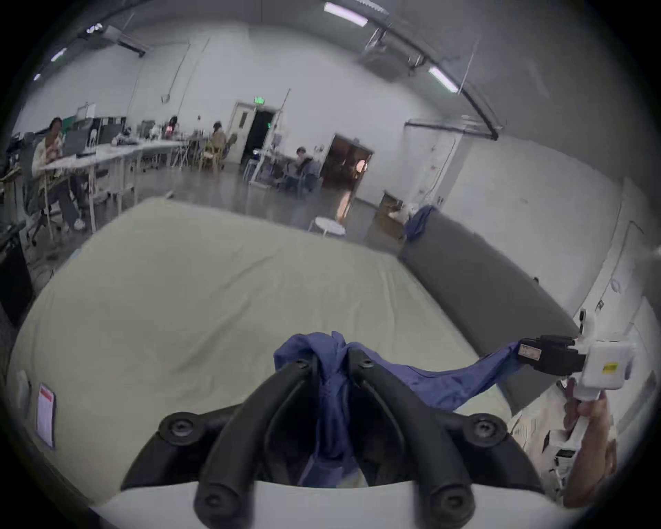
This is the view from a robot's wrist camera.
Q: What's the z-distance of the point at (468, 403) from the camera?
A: The point at (468, 403) sits about 0.51 meters away.
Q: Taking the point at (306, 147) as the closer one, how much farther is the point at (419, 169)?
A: It's 1.42 meters deeper.
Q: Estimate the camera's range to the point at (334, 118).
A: It's roughly 5.48 meters from the lens.
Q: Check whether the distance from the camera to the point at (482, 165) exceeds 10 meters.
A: no
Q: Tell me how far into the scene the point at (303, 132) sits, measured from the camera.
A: Somewhere near 5.54 meters.
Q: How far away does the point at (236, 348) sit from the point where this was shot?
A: About 0.46 meters from the camera.
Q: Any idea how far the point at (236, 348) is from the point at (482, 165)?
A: Straight line: 8.66 meters.
